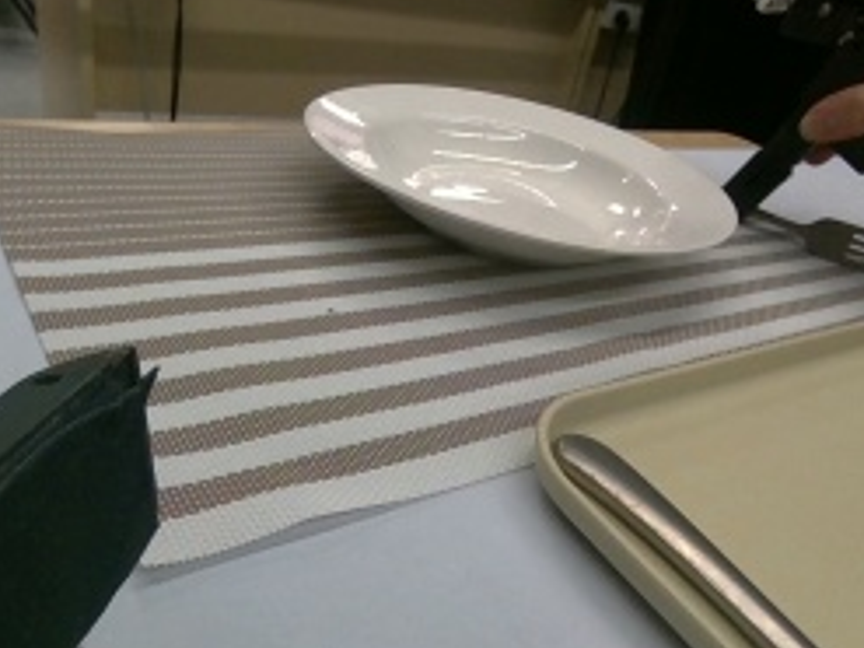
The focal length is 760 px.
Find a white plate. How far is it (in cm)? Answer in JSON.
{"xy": [519, 180], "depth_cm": 42.8}
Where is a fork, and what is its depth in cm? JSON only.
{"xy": [844, 243], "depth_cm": 44.8}
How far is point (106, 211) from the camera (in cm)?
31.1
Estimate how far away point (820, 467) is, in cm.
25.3
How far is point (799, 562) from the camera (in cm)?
21.1
